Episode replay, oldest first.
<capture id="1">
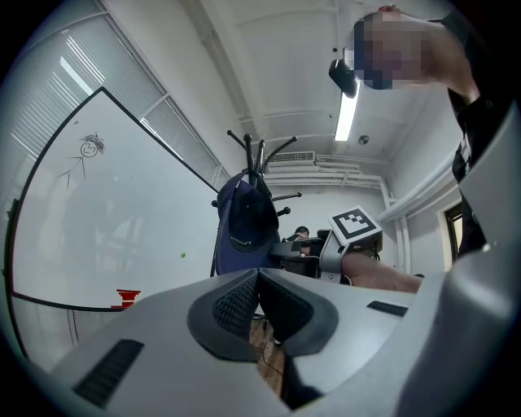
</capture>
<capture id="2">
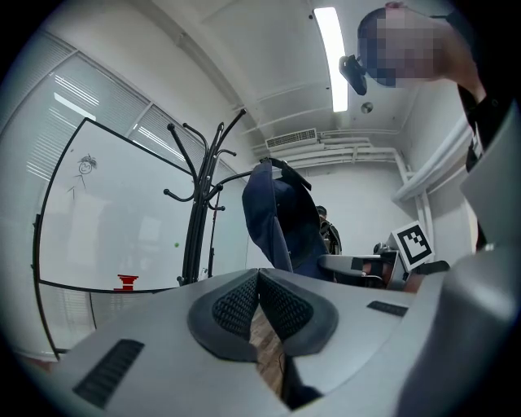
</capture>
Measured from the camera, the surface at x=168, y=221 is 661 mm away.
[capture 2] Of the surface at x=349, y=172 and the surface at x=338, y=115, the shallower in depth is the surface at x=338, y=115.
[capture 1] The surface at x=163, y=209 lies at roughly 552 mm from the camera.
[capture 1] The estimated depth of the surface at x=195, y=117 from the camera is 1045 mm.
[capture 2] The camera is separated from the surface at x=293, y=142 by 1774 mm.
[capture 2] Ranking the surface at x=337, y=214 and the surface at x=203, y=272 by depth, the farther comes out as the surface at x=337, y=214.
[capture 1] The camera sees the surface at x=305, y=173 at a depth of 2052 mm.
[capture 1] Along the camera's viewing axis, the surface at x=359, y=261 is 131 mm out.
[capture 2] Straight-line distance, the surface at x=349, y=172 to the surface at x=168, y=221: 2551 mm.
